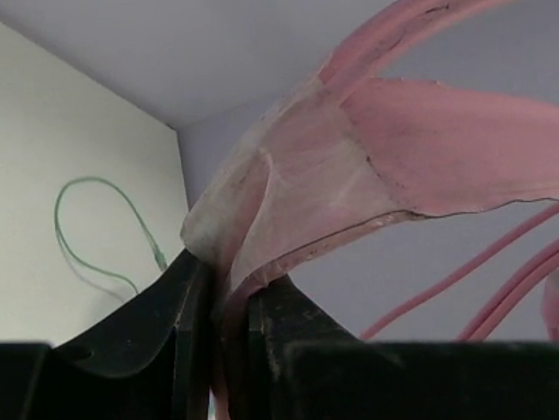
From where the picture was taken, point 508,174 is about 11.2 cm away.
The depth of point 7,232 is 55.8 cm.
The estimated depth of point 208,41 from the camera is 77.9 cm.
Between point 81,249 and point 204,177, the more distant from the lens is point 204,177.
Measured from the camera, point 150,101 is 90.0 cm away.
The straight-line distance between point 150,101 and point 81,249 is 33.0 cm.
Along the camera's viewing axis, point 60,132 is 68.6 cm out.
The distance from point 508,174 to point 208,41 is 72.3 cm.
